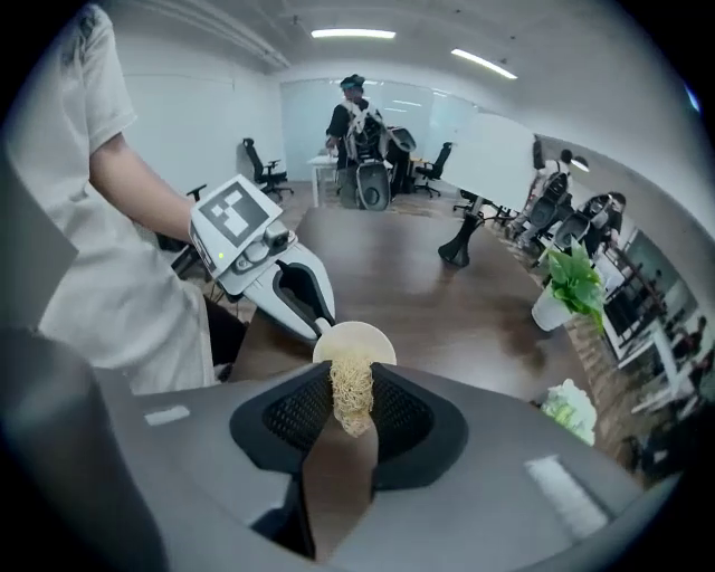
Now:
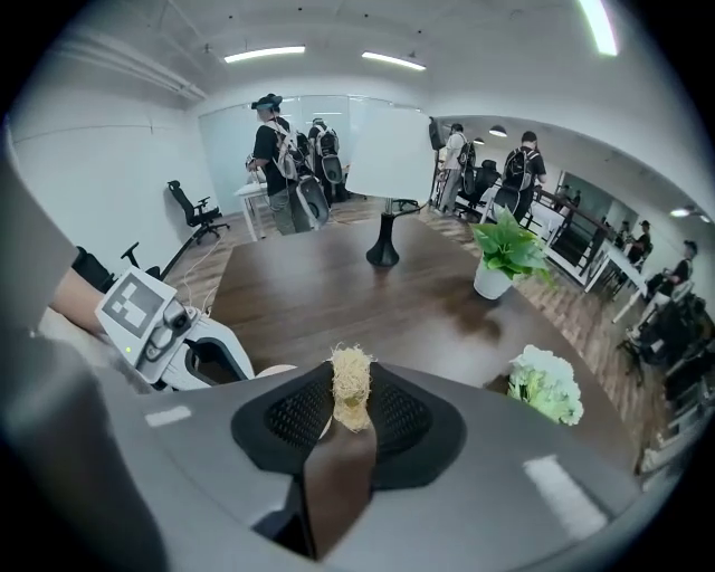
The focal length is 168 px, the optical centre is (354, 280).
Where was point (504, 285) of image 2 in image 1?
[560, 320]
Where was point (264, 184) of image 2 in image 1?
[335, 159]
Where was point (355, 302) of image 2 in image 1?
[422, 289]
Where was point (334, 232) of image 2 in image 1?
[407, 220]
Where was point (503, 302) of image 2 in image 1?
[553, 336]
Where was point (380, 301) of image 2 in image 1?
[445, 295]
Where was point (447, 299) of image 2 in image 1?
[506, 315]
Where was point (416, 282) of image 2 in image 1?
[480, 289]
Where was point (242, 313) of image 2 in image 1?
hidden
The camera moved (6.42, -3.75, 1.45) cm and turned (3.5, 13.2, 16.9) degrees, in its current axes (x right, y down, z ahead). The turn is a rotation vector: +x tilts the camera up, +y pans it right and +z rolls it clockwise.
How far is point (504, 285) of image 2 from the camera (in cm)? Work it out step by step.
Match in image 1: (560, 320)
Lens distortion: too large to triangulate
Depth by eye: about 31.2 cm
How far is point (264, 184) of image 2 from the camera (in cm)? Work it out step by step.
Match in image 1: (335, 159)
Lens distortion: too large to triangulate
Depth by eye: about 165.7 cm
